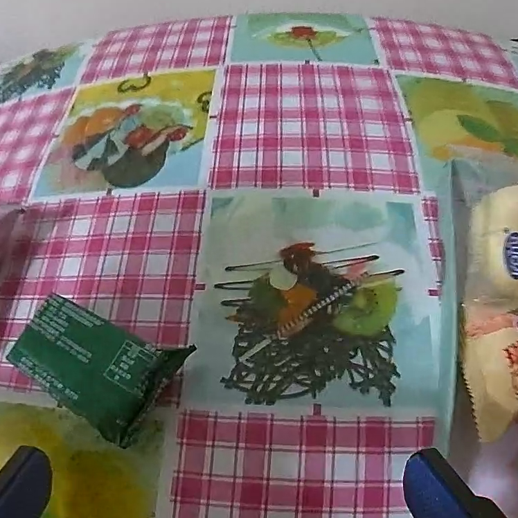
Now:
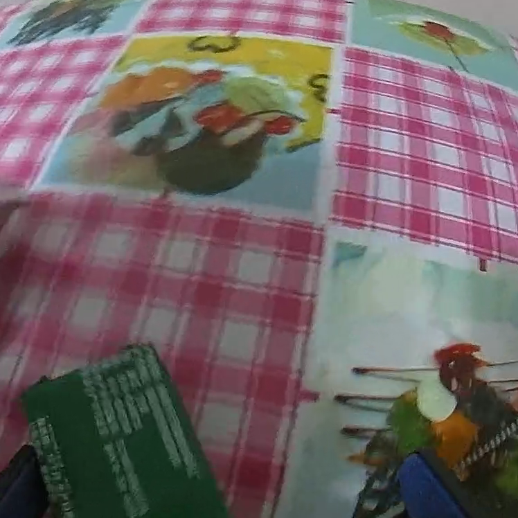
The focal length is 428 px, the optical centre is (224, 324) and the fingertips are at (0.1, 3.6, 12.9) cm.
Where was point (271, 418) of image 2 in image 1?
[178, 303]
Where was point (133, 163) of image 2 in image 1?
[88, 176]
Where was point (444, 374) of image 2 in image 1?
[287, 262]
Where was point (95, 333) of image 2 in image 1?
[75, 278]
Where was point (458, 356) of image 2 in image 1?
[296, 250]
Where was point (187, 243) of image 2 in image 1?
[124, 217]
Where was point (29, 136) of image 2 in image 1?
[19, 170]
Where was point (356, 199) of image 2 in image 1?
[226, 171]
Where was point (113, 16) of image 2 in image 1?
[63, 72]
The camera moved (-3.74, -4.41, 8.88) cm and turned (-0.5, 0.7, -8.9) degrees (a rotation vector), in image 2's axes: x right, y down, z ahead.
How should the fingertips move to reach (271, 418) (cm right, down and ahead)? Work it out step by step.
In image 1: (178, 303)
Lens distortion: small
Without the rotation = (178, 303) rotated by (0.5, -0.7, 8.9) degrees = (177, 292)
Disparity in y = 292 − 418 = -126 px
Pixels from centre = 292 − 324 = -32 px
Depth = (focal length × move down − pixels from centre × move ahead) ÷ disparity = (428 × (-4.41) − (-32) × 8.88) ÷ (-126) = (-1887.48 − (-284.16)) ÷ (-126) = -1603.32 ÷ (-126) = 12.7 cm
Right of the camera = (x − centre x) × depth ÷ focal length = (271 − 224) × 12.7 ÷ 428 = 1.4 cm
Down from the camera = (y − centre y) × depth ÷ focal length = (418 − 324) × 12.7 ÷ 428 = 2.8 cm
Offset = (right, down, depth) − fingertips = (1.4, 2.8, 12.7) − (0.1, 3.6, 12.9) = (1.3, -0.8, -0.2) cm
Would closing now pinch that exact spot? yes
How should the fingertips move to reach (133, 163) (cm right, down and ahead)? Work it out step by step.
In image 1: (88, 176)
Lens distortion: too large to triangulate
Estimated depth ≈ 16.4 cm
Right of the camera ≈ -3.7 cm
Down from the camera ≈ -6.6 cm
Offset = (right, down, depth) − fingertips = (-3.7, -6.6, 16.4) − (0.1, 3.6, 12.9) = (-3.8, -10.2, 3.5) cm
Would closing now pinch that exact spot? no
